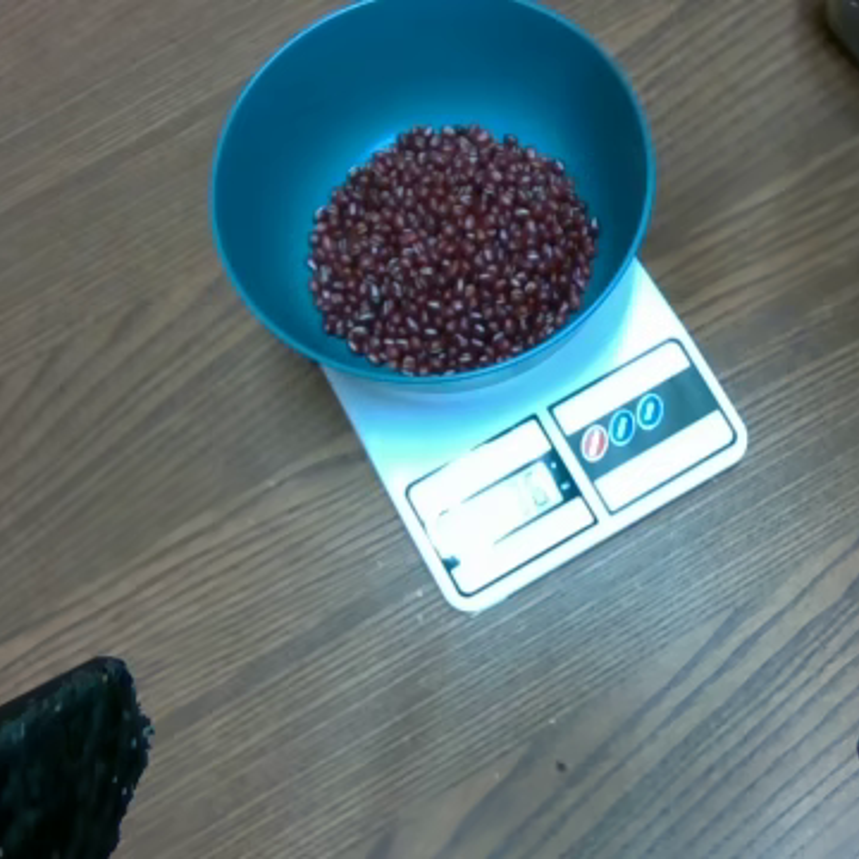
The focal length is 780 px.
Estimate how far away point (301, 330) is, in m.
0.310
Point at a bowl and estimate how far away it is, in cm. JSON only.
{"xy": [404, 63], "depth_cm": 33.4}
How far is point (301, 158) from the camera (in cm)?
33.6
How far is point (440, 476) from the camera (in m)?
0.343
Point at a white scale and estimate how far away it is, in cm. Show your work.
Position in the image: (526, 464)
Edges: (392, 497), (691, 336)
Size in pixels = √((691 - 392)² + (497 - 336)²) = 340 px
Real size ≈ 15.2 cm
Depth = focal length · real size / size in pixels = 780 · 15.2 / 340 = 34.9 cm
